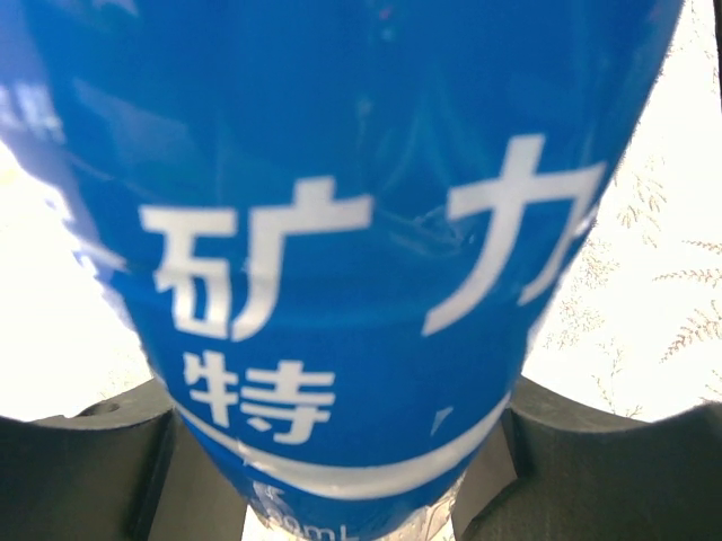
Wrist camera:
Question: Compute the depth of point (693, 120) in camera coordinates. Use a full sentence.
Answer: The camera is separated from point (693, 120) by 26 centimetres.

Question: From the camera, how far is point (598, 380)? Use a full sentence.
Answer: Measured from the camera, point (598, 380) is 21 centimetres away.

Question: What's the range from the camera to point (220, 486)? Use a full sentence.
Answer: Measured from the camera, point (220, 486) is 10 centimetres away.

Question: How far back from the lens is point (671, 225)? Use a full sentence.
Answer: Point (671, 225) lies at roughly 23 centimetres from the camera.

Question: What's the distance from my viewpoint to point (243, 131)? Use a full sentence.
Answer: In camera coordinates, point (243, 131) has a depth of 4 centimetres.

Question: From the camera, how far is point (369, 450)? Use a full sentence.
Answer: The camera depth at point (369, 450) is 6 centimetres.

Question: Would you say point (140, 399) lies more than 19 centimetres from where the camera is? Yes or no?
Answer: No

Question: distance between point (140, 399) and point (693, 120)? Use a full sentence.
Answer: In the real scene, point (140, 399) and point (693, 120) are separated by 32 centimetres, point to point.

